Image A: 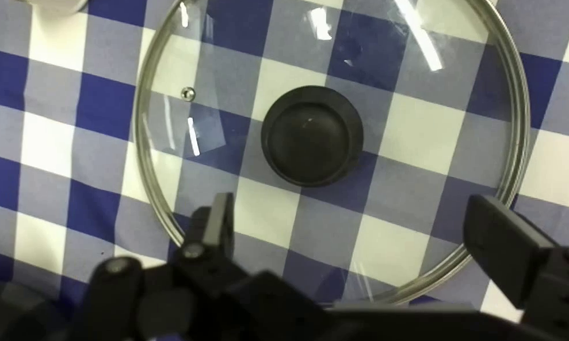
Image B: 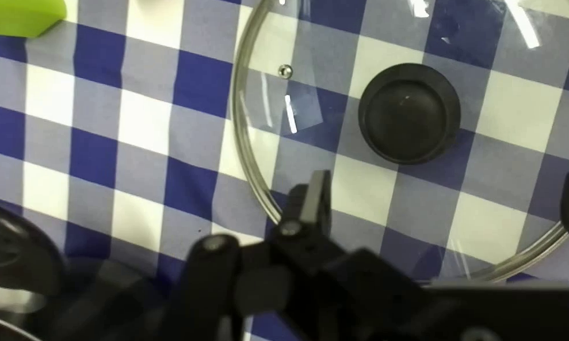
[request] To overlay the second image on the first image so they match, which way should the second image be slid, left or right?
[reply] Left.
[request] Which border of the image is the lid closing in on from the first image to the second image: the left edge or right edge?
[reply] Right edge.
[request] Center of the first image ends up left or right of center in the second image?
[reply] Right.
